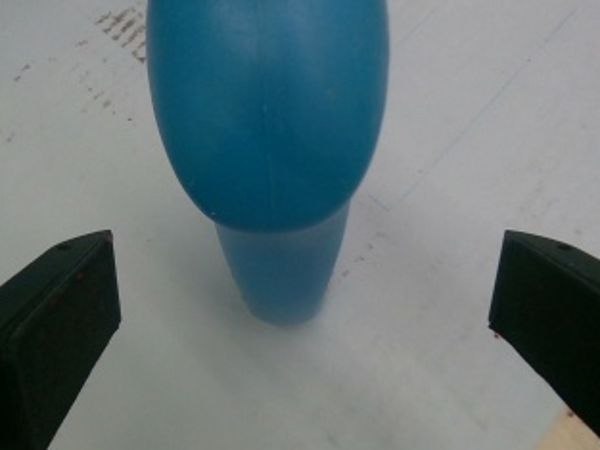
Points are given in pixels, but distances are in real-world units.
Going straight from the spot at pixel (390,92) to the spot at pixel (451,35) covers 6.5 cm.
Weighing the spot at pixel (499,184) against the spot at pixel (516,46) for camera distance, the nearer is the spot at pixel (499,184).
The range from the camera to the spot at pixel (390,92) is 27.5 cm.
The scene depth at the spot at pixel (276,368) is 21.1 cm.
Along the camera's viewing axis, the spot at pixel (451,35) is 29.2 cm out.
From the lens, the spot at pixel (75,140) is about 26.3 cm away.
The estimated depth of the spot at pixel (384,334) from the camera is 21.7 cm.
